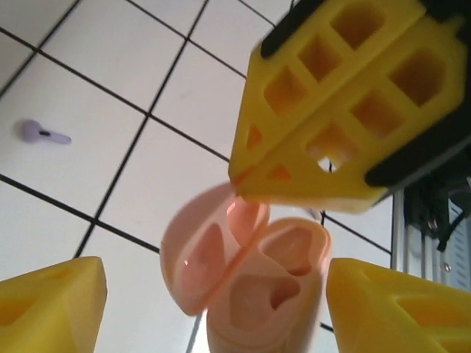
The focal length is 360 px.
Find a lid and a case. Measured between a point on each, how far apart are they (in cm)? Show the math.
Lid: pixel (214, 230), depth ~ 9.4 cm
Case: pixel (254, 270), depth ~ 9.5 cm
Offset in the image plane ~ 1.5 cm
Depth offset = 9.5 - 9.4 = 0.1 cm
Distance = sqrt(offset in the image plane**2 + depth offset**2) = sqrt(1.5**2 + 0.1**2) = 1.5 cm
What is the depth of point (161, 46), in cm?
34.0
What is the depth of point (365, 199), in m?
0.08
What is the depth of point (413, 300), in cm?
6.9
